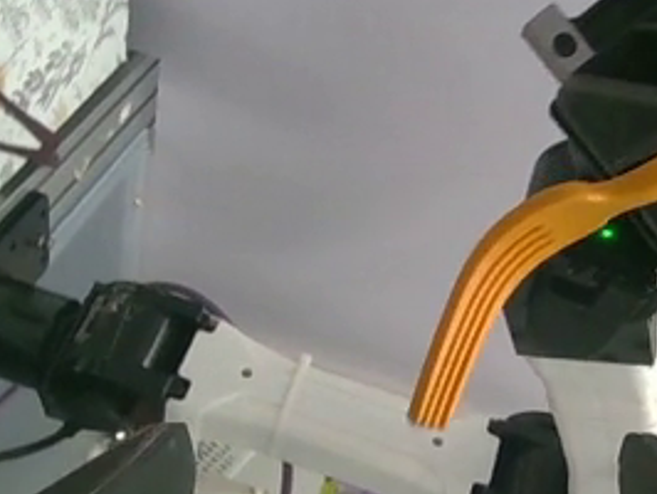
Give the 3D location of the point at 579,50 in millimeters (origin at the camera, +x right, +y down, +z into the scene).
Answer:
(59, -46, 228)

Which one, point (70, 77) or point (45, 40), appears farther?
point (70, 77)

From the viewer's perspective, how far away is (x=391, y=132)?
794 mm

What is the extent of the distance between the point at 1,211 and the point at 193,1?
0.243 m

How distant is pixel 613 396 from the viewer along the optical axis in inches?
16.05

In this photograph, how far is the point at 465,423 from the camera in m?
0.575

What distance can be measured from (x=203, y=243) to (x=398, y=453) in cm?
40.8

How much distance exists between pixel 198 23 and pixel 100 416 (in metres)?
0.344

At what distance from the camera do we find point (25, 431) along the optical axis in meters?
0.791

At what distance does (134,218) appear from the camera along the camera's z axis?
35.31 inches

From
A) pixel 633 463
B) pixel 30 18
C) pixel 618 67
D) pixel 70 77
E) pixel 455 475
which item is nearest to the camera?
pixel 633 463

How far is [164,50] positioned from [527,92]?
0.293 metres

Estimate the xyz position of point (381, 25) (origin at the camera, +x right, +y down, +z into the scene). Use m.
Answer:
(0.041, -0.165, 0.743)

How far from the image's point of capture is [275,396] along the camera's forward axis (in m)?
0.574

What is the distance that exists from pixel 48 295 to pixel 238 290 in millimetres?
339

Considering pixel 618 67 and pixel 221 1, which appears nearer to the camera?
pixel 618 67

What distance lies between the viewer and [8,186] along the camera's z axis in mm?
638

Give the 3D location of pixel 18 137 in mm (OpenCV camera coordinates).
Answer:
(-191, -67, 626)

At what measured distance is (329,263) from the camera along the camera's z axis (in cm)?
89.0

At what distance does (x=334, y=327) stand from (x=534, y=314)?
0.587 metres

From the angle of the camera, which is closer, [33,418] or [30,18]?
[30,18]

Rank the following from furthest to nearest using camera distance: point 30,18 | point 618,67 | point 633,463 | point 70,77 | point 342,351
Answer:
point 342,351
point 70,77
point 30,18
point 618,67
point 633,463

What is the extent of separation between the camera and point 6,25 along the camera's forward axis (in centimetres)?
57.0
